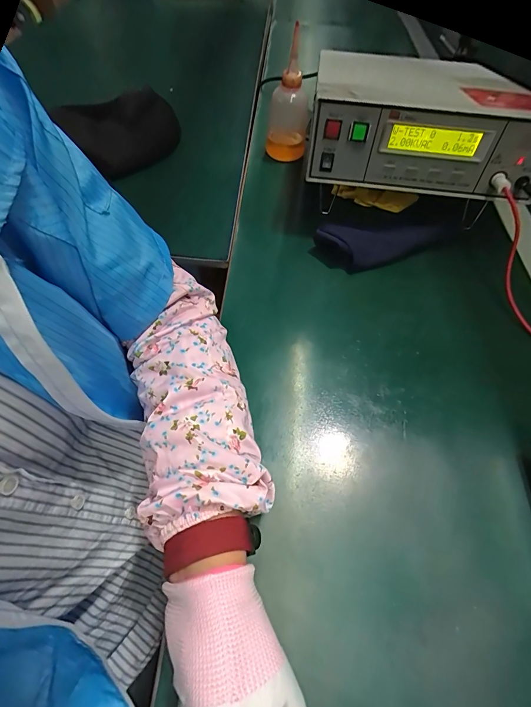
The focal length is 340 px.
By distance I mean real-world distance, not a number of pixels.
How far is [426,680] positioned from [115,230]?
0.380m

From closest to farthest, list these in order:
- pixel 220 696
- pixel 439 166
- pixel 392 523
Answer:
1. pixel 220 696
2. pixel 392 523
3. pixel 439 166

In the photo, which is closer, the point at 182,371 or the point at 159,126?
the point at 182,371

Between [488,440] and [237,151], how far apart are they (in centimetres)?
64.3

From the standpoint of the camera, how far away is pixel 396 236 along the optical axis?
45.4 centimetres

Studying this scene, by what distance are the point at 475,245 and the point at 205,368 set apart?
43.6 cm

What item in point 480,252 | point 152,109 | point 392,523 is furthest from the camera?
point 152,109

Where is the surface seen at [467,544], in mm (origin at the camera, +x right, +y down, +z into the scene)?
(165, 157, 276)

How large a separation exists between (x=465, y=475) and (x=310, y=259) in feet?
1.021

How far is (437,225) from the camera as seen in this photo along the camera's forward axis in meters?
0.454

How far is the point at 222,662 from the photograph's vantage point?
16.9 centimetres

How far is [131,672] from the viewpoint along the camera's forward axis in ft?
1.137

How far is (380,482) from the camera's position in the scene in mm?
300

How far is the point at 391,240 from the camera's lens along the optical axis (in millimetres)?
455

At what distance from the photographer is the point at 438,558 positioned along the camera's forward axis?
0.270 meters

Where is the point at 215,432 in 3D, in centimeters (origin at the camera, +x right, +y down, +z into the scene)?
(-3.6, 5.6, 24.1)

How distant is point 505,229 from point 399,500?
397mm

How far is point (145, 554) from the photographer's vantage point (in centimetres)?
35.9

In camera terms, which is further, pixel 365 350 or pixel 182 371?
pixel 365 350

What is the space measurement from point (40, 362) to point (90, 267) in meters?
0.079

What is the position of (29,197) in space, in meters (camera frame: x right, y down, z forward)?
(-0.135, -0.089, 0.192)

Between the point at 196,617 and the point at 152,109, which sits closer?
the point at 196,617

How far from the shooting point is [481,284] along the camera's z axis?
18.33 inches
